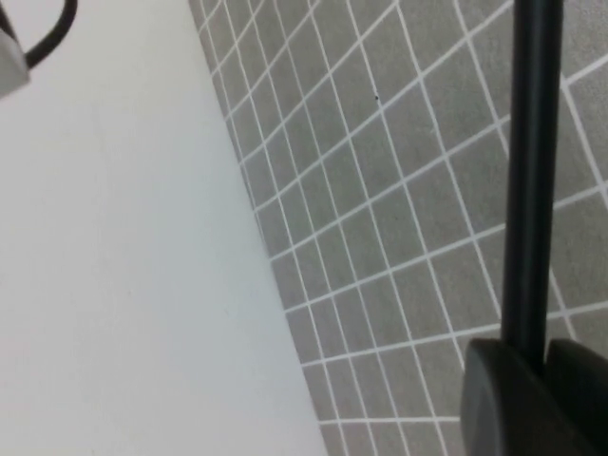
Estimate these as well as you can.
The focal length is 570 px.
At what distance from the camera does the spot at pixel (281, 243) appear? A rough figure will do. Answer: ~52 cm
Estimate the extra distance from the camera to the spot at pixel (187, 161) compared with the spot at pixel (498, 407). A rough figure will do. Answer: ~44 cm
10 cm: is the spot at pixel (450, 128) farther than that from the camera? Answer: Yep
the spot at pixel (498, 21) further than 10 cm from cam Answer: Yep
Which one is closer up, the spot at pixel (28, 435) or the spot at pixel (106, 89)? Answer: The spot at pixel (28, 435)
what is distance between the spot at pixel (106, 89) and the spot at pixel (187, 161)
A rough figure will do. Answer: ~9 cm
Tell me how far it is between the spot at pixel (281, 243) and the spot at pixel (498, 407). A rough figure will do. Answer: ~44 cm
